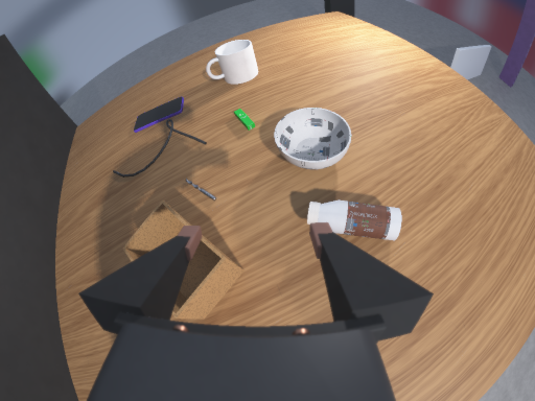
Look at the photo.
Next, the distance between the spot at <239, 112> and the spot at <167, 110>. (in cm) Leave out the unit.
21.1
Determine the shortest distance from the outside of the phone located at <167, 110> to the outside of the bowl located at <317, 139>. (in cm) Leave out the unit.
27.8
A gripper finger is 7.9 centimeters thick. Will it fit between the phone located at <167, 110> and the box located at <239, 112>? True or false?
true
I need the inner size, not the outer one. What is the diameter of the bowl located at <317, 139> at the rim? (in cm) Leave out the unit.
11.2
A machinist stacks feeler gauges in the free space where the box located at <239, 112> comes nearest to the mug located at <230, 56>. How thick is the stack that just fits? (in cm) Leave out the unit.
12.0
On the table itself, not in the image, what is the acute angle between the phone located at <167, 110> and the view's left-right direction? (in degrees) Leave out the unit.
12
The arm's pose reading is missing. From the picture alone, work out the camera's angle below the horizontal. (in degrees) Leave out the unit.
60
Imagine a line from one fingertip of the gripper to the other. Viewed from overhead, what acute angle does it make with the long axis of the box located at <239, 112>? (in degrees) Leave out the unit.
60
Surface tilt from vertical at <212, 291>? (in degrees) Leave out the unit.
0
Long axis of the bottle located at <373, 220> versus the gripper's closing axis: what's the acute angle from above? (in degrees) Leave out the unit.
14
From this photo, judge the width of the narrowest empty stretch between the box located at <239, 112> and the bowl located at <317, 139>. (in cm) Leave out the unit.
7.1
